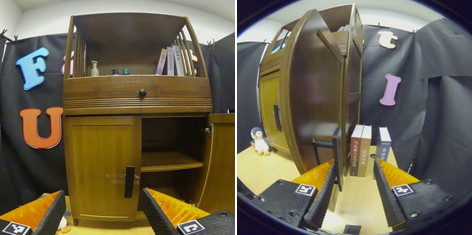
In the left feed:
Input: The spot at pixel (x=222, y=199) from the wooden cabinet located at (x=136, y=94), distance?
Output: The spot at pixel (x=222, y=199) and the wooden cabinet located at (x=136, y=94) are 45 centimetres apart.
Input: The spot at pixel (x=222, y=195) from the spot at pixel (x=24, y=92), distance?
Output: The spot at pixel (x=222, y=195) and the spot at pixel (x=24, y=92) are 105 centimetres apart.
Input: The spot at pixel (x=72, y=200) from the spot at pixel (x=175, y=128), distance?
Output: The spot at pixel (x=72, y=200) and the spot at pixel (x=175, y=128) are 59 centimetres apart.
Input: The spot at pixel (x=4, y=144) from the spot at pixel (x=91, y=167), distance?
Output: The spot at pixel (x=4, y=144) and the spot at pixel (x=91, y=167) are 67 centimetres apart.
Input: Say the depth of the spot at pixel (x=91, y=167).
Output: The spot at pixel (x=91, y=167) lies at roughly 44 centimetres from the camera.
Input: Check whether the distance from the camera to the wooden cabinet located at (x=136, y=94) exceeds 30 centimetres.
Output: Yes
